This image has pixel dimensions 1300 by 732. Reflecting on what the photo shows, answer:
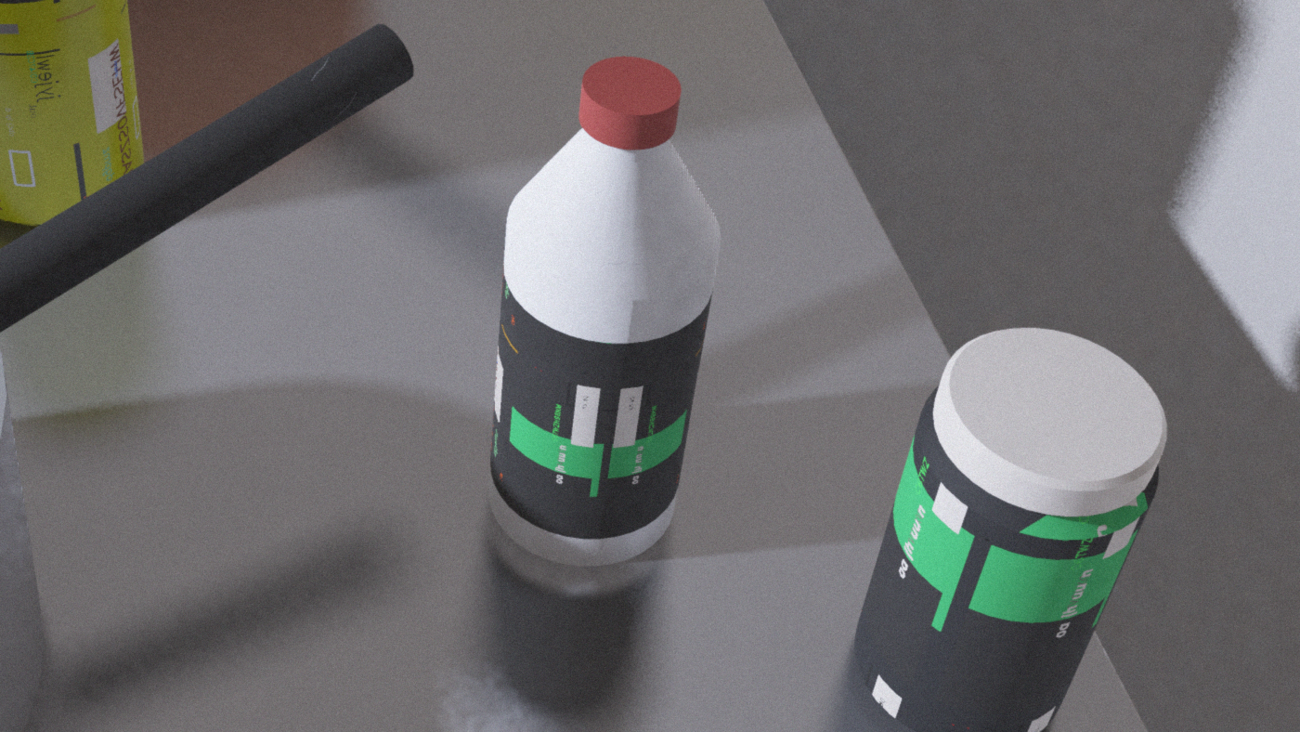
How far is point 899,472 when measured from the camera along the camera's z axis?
0.702 m

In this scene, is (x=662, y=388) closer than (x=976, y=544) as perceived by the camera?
No

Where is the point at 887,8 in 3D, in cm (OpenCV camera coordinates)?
(18.4, -27.7, 141.5)

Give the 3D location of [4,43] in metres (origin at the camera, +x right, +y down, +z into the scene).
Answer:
(-0.241, -0.121, 0.681)

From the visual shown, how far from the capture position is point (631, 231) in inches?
21.98

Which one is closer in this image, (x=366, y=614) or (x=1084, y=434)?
(x=1084, y=434)

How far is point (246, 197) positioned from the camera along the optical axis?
777 millimetres

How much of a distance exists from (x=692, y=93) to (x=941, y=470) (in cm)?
36.7

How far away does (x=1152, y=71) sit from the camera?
3.454 feet

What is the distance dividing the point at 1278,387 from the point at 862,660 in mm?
441

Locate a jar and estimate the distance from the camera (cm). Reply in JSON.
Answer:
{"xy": [1008, 531], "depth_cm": 53.3}

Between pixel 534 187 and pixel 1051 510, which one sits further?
pixel 534 187

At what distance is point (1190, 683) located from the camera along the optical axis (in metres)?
1.080

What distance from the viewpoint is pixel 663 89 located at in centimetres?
54.9

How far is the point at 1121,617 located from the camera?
115.3 centimetres

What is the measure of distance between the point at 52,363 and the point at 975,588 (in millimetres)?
363

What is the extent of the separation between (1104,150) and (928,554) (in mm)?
616

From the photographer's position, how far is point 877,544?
0.674 metres
